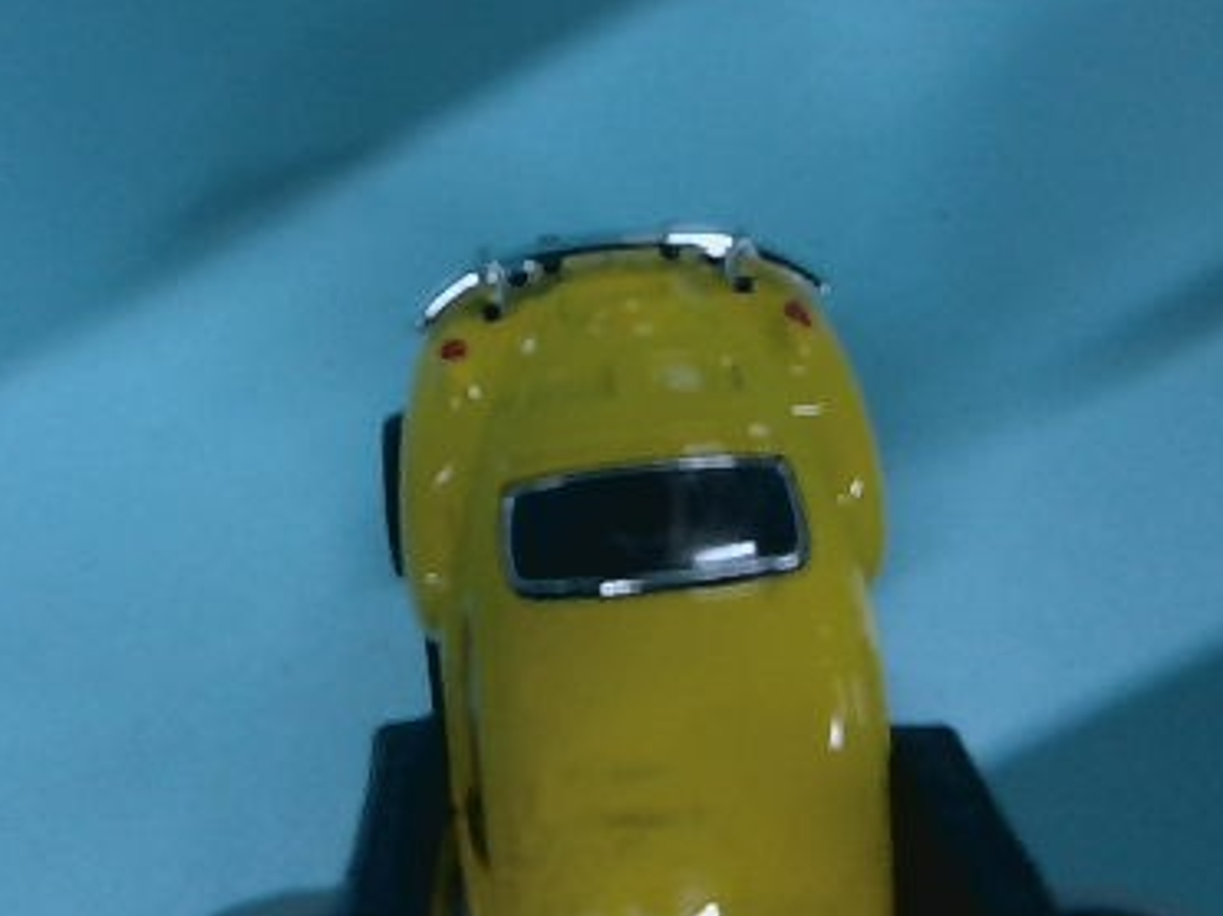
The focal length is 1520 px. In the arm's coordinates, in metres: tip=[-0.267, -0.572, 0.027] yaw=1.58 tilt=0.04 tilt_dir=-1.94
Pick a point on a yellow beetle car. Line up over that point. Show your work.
Yellow beetle car: pixel (631, 456)
Where the gripper would land: (670, 822)
Offset right in the image: about -0.004 m
Offset up in the image: about 0.042 m
Image right, in the arm's axes = (cos(yaw), sin(yaw)) = (cos(1.58), sin(1.58)) = (-0.009, 1.000)
Image up, in the arm's axes = (-sin(yaw), cos(yaw)) = (-1.000, -0.009)
Move = offset right * image right + offset up * image up = -0.004 * (-0.009, 1.000) + 0.042 * (-1.000, -0.009) = (-0.042, -0.004) m
New position = tip + move = (-0.267, -0.572) + (-0.042, -0.004) = (-0.309, -0.576) m
Distance to move = sqrt((-0.042)^2 + (-0.004)^2) = 0.042 m
Lined up already (within 0.02 m)? 0.042 >= 0.02, so no
